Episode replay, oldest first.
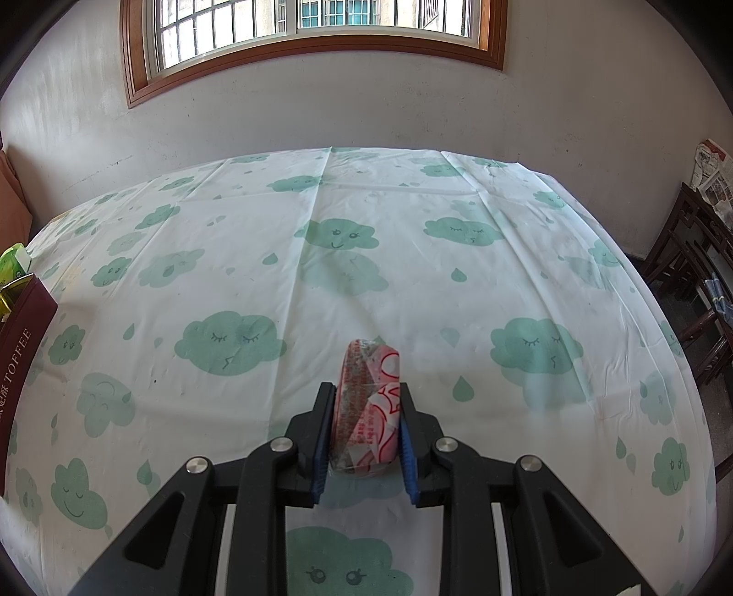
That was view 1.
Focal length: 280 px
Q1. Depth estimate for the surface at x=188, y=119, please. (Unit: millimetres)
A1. 784

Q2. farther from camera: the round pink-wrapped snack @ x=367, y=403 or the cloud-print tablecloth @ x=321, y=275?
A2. cloud-print tablecloth

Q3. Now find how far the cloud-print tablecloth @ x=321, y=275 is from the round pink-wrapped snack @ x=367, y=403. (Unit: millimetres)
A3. 112

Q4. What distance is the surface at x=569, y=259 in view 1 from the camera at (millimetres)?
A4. 209

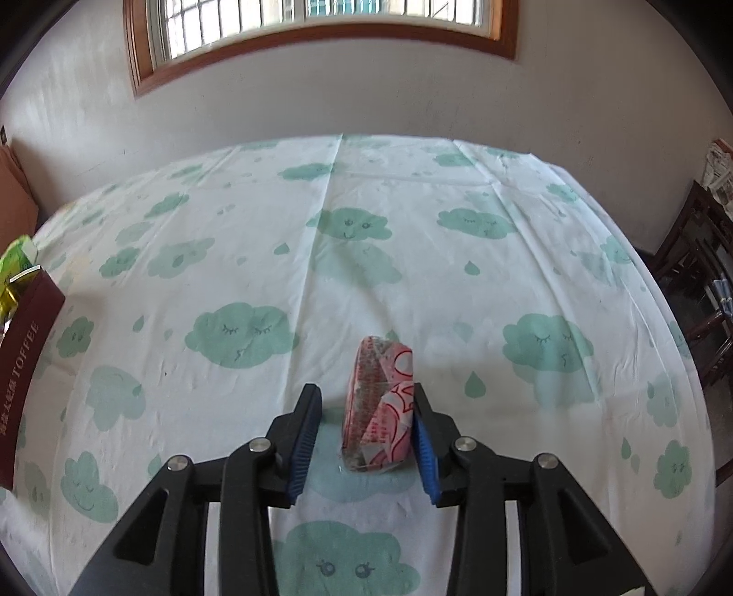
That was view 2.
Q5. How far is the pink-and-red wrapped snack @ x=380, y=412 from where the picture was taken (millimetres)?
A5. 94

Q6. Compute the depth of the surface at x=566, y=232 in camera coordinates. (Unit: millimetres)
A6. 220

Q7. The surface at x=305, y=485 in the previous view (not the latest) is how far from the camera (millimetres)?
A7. 65

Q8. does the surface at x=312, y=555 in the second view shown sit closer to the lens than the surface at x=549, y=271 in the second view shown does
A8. yes

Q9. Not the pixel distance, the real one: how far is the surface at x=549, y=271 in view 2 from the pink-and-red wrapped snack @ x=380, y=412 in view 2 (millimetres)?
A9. 181

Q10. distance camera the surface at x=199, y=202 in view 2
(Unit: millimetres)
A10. 257

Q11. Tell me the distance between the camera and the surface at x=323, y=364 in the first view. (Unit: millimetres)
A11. 142

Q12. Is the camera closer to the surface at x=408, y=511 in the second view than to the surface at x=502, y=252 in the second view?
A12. yes

